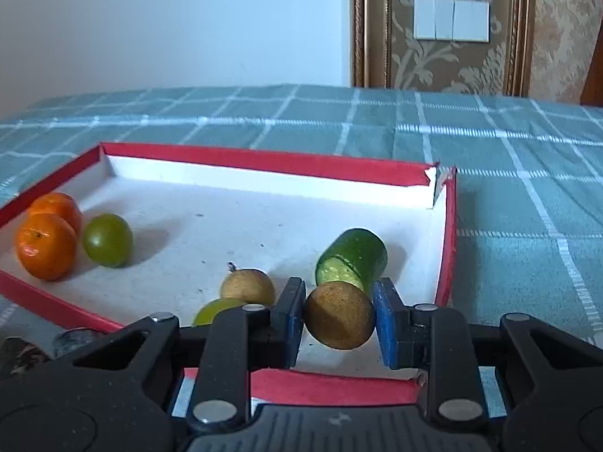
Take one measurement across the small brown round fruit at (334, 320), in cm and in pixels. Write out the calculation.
True size ~ 2.0 cm
Edge pixels: (316, 339), (362, 292)
Apparent size = sqrt((362 - 316)**2 + (339 - 292)**2) = 66 px
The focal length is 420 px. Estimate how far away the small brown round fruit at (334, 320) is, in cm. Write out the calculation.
Distance = focal length * true size / apparent size = 420 * 2.0 / 66 = 12.7 cm
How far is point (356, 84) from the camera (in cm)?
82.2
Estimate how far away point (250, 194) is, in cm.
32.4
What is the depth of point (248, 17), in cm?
82.3
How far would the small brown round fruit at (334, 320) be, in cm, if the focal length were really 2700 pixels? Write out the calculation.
Distance = focal length * true size / apparent size = 2700 * 2.0 / 66 = 81.8 cm
